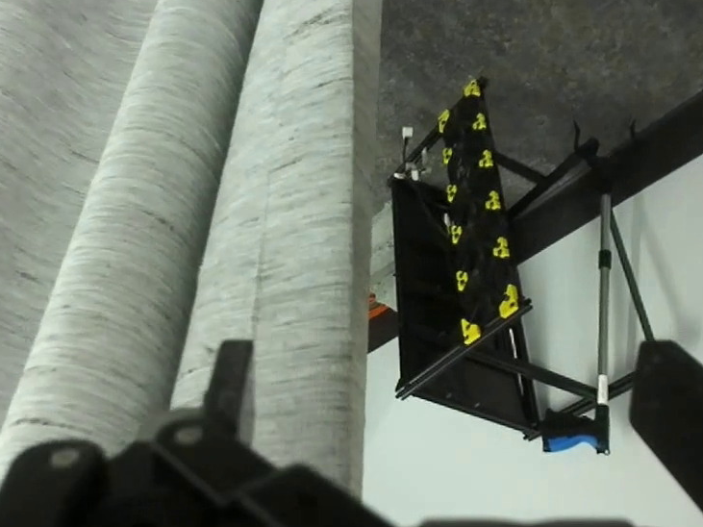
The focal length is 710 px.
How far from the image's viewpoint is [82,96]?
44.8 centimetres

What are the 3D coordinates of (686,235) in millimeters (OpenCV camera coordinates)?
(705, -60, 1546)

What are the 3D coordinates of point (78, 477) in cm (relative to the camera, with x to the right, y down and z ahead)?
(-4.0, 3.1, 10.1)

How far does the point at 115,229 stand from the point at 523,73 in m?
1.56

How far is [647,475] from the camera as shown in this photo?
4.081 ft

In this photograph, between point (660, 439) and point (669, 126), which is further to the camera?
point (669, 126)

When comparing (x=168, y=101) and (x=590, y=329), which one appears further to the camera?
(x=590, y=329)

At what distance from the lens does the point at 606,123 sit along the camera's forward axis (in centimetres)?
181.7

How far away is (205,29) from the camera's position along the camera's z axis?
382 millimetres

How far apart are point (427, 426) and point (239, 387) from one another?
1.59 m

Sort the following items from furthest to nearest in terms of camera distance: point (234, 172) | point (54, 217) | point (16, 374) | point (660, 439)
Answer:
point (54, 217) > point (16, 374) > point (234, 172) > point (660, 439)

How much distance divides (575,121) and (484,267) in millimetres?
722

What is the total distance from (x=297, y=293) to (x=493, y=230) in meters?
1.10

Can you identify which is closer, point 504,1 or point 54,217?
point 54,217

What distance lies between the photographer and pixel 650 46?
1.65 metres

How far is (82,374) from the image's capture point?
24.4 centimetres

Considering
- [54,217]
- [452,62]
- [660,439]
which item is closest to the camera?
[660,439]

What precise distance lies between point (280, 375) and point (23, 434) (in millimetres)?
90

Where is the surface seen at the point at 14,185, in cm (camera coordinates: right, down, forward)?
(-18.4, -4.3, 37.6)

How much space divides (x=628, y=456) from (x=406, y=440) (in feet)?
1.80

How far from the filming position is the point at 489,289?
1234mm

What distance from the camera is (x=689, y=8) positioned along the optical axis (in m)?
1.58

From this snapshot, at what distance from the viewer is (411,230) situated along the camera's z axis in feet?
4.91
